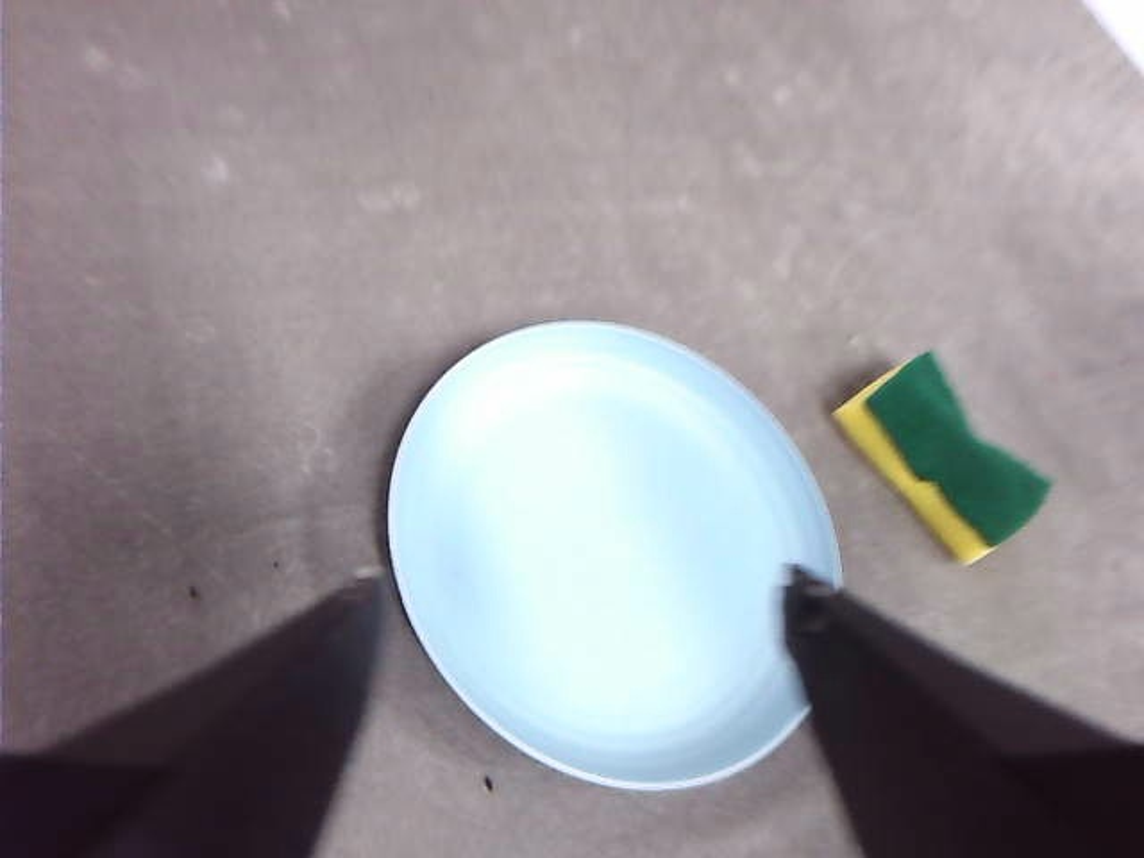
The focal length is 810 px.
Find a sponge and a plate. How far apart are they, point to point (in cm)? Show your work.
Sponge: pixel (975, 492), depth ~ 41.4 cm
Plate: pixel (605, 508), depth ~ 36.7 cm
Offset across the image ~ 18.9 cm
Depth offset = 41.4 - 36.7 = 4.7 cm
Total distance = sqrt(offset across the image**2 + depth offset**2) = sqrt(18.9**2 + 4.7**2) = 19.5 cm
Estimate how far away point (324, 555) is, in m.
0.314
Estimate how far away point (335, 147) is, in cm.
41.3
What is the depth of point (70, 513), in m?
0.288
